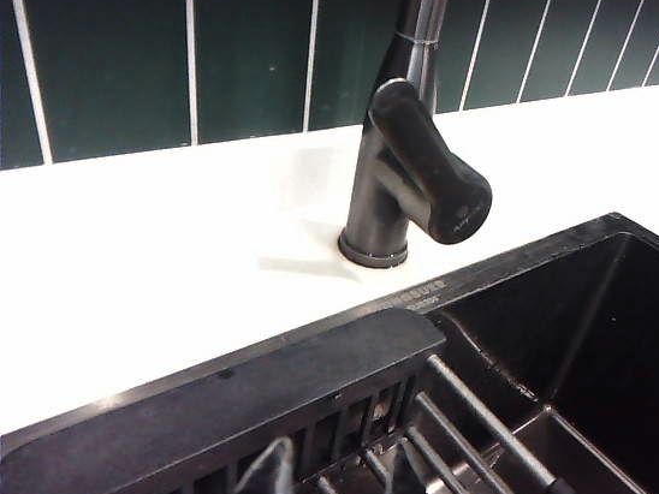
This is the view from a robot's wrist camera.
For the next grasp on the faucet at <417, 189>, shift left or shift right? Right.
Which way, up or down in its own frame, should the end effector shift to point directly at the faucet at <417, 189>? Down.
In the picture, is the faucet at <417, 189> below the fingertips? No.
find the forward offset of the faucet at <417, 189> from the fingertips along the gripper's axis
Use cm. Roughly 20.0 cm.
